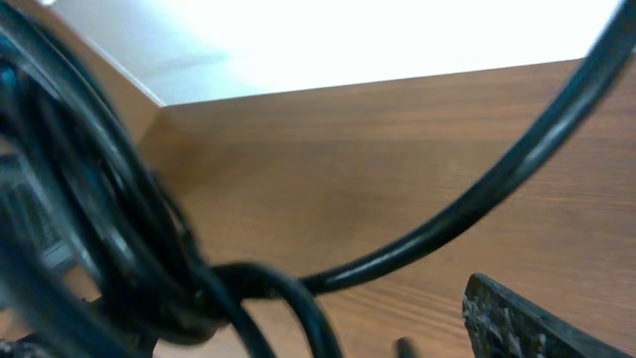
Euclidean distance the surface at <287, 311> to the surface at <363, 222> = 170 millimetres
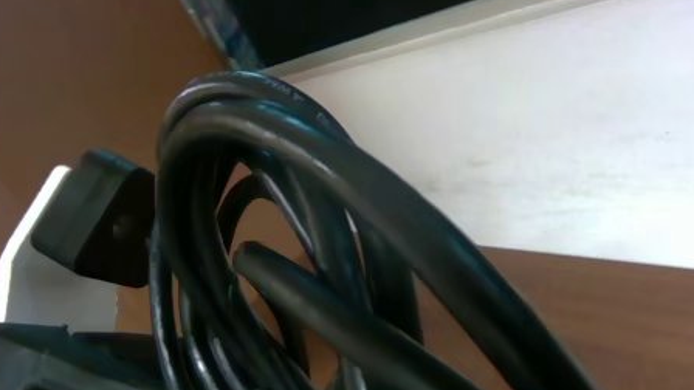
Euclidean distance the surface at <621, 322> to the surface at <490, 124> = 309 millimetres
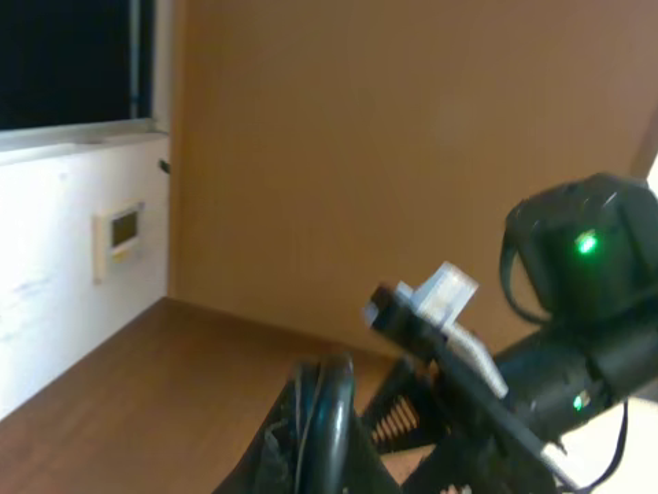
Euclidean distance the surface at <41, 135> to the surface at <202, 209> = 348 millimetres
